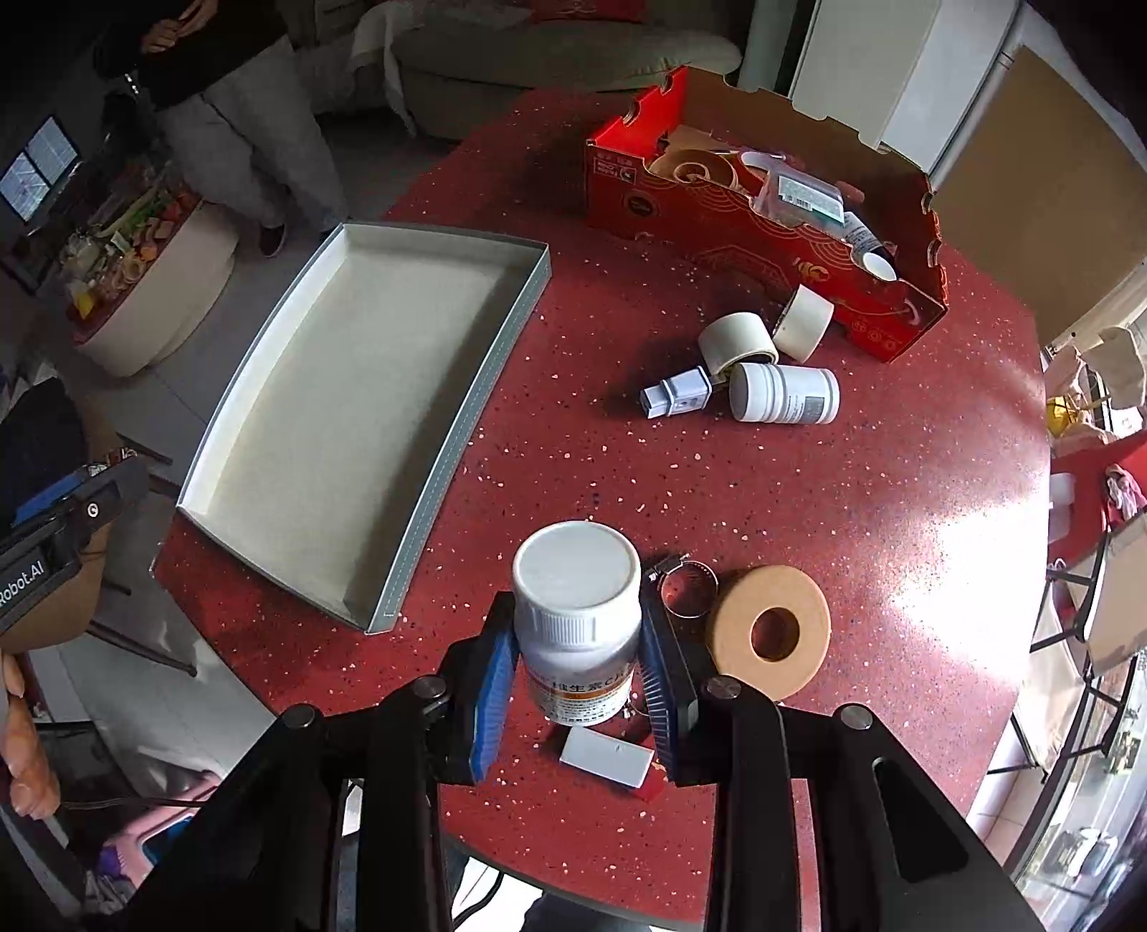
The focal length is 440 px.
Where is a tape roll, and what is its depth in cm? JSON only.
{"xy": [794, 649], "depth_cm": 23.2}
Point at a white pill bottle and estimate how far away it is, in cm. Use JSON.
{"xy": [575, 571], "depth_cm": 9.9}
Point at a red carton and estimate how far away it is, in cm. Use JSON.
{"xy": [710, 221], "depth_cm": 27.2}
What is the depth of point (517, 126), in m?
0.391
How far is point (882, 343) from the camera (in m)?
0.281
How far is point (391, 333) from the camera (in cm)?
30.5
